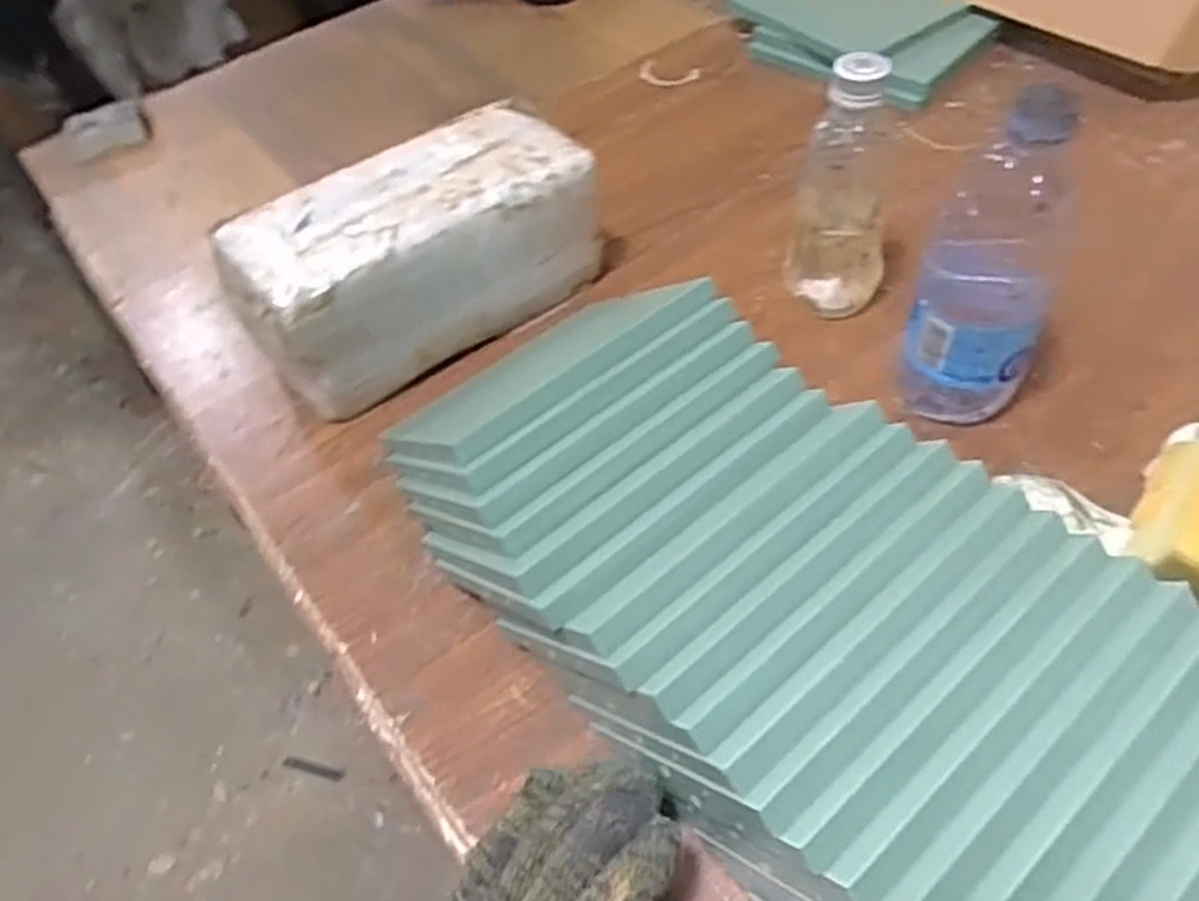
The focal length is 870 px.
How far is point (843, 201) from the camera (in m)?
0.512
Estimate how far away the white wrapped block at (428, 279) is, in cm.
56.7
